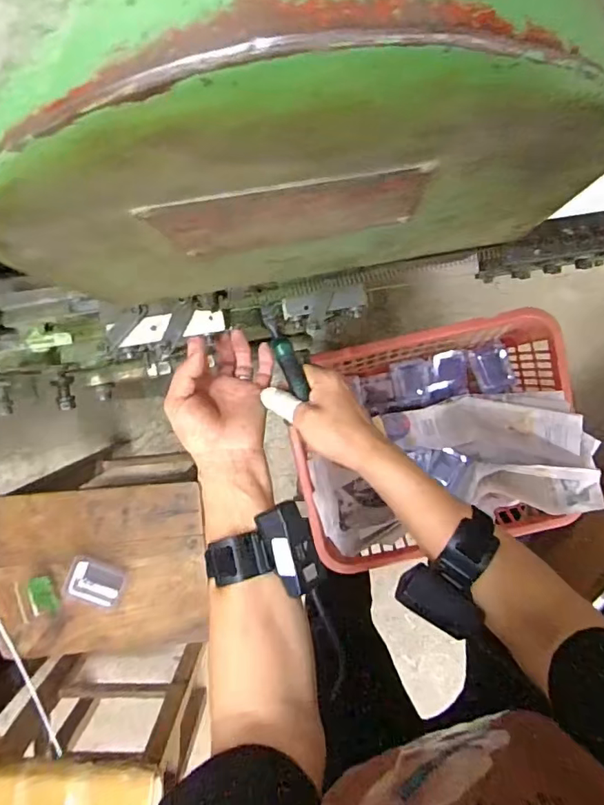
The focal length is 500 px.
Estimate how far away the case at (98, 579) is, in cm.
73.7
